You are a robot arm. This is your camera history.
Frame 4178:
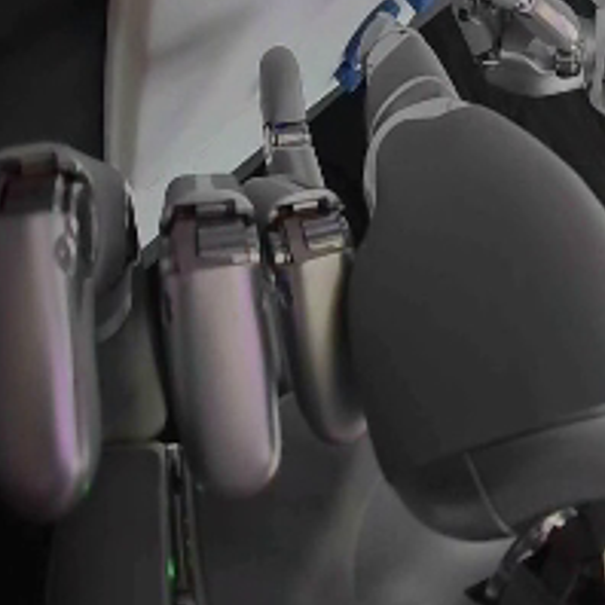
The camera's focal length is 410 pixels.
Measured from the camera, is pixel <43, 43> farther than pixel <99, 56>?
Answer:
no
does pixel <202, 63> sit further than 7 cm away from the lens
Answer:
yes
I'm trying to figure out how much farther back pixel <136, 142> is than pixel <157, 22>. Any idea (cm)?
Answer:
3.8
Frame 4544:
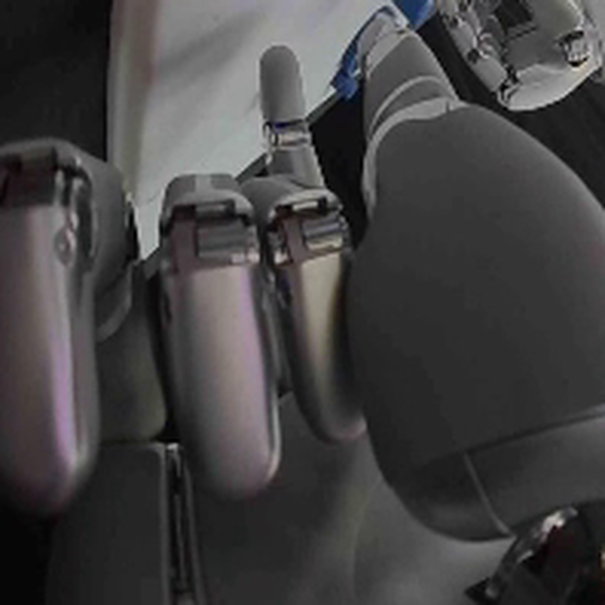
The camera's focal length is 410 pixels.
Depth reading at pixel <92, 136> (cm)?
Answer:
13.7
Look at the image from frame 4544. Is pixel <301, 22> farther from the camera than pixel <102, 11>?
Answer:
yes
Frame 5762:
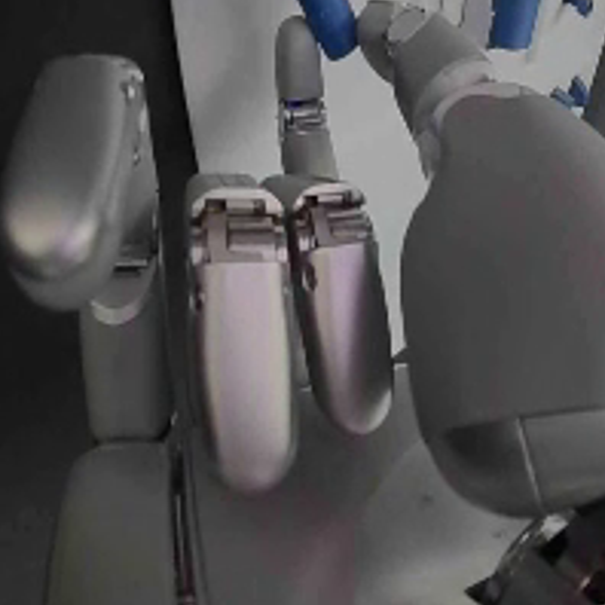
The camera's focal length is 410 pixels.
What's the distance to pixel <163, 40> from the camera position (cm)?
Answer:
12.9
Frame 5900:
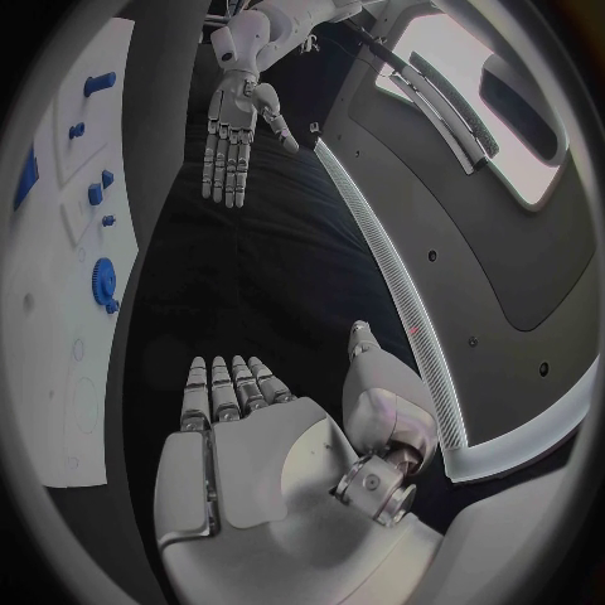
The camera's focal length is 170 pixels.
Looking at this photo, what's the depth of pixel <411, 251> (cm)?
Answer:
128.0
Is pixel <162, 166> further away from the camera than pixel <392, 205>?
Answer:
no
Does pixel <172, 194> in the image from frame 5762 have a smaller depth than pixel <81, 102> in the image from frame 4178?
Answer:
no
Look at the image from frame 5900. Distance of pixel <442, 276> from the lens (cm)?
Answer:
104.7
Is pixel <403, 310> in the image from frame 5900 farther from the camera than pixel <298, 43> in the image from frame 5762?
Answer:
yes
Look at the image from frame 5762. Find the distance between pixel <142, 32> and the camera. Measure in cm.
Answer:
12.3
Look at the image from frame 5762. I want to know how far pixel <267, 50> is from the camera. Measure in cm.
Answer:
14.5
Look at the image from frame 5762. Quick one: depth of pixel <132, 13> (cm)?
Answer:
11.8
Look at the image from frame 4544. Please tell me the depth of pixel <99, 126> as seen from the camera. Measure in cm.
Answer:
13.7
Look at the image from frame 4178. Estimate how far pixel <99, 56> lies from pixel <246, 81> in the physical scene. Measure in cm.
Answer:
7.6
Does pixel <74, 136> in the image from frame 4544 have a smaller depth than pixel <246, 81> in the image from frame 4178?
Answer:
yes
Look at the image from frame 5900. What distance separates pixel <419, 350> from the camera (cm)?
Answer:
111.0
